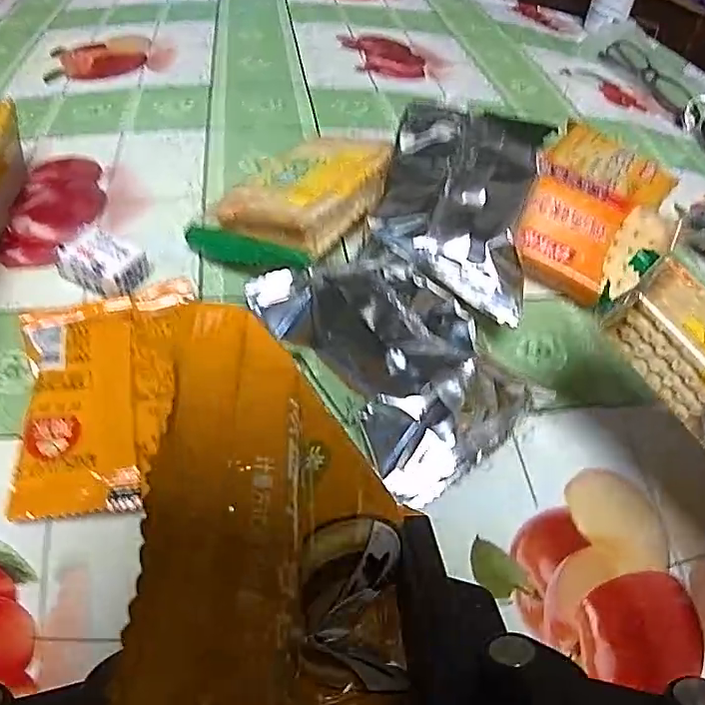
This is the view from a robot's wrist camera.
To centre the silver packet at 461,172 in the frame, would a right or left pan of the camera help? Answer: Right
When painting this scene from back to front, would the silver packet at 461,172 be painted after the orange packet at 267,505? Answer: No
To bring the silver packet at 461,172 horizontally closer to the orange packet at 267,505, is moving it rightward in the image the wrong way? Answer: Yes
A robot must reject the incorrect claim about distance to the camera. Which does it reject: the silver packet at 461,172 is nearer or the orange packet at 267,505 is nearer? Answer: The silver packet is nearer
